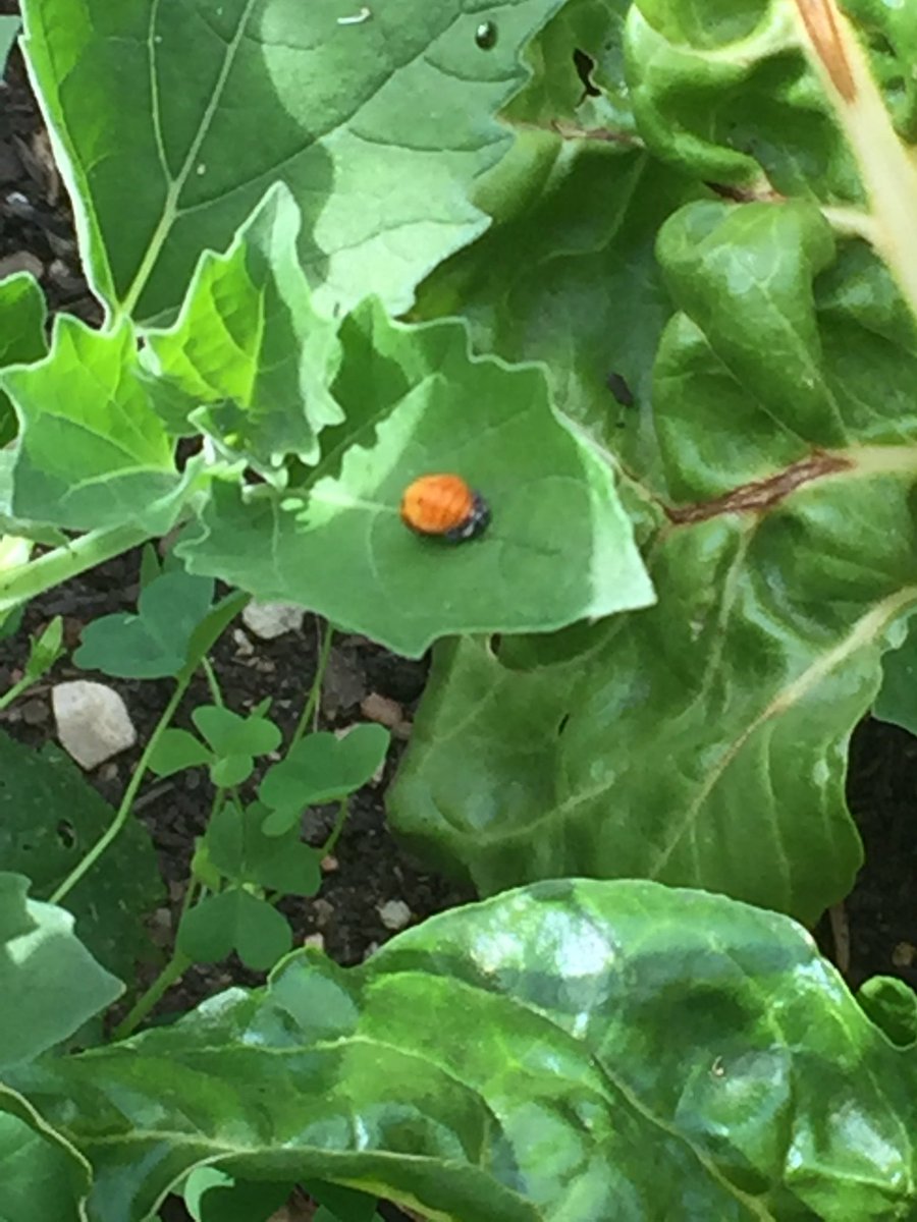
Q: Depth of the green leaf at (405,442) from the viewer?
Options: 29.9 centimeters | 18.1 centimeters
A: 18.1 centimeters
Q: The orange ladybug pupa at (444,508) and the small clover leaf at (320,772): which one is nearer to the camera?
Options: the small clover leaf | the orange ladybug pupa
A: the orange ladybug pupa
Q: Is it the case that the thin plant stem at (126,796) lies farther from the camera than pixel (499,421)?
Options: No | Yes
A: Yes
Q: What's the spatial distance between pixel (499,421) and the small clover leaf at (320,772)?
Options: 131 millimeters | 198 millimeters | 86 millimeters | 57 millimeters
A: 57 millimeters
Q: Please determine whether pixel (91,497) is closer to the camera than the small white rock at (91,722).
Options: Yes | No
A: Yes
